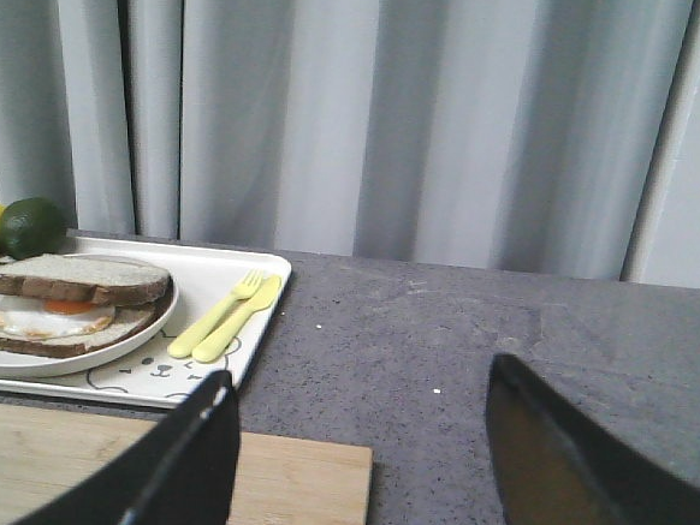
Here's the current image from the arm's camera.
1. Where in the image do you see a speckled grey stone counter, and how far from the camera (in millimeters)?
[479, 330], 585 mm
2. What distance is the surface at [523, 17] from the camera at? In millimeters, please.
613 mm.
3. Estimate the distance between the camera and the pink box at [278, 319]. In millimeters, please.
Not visible.
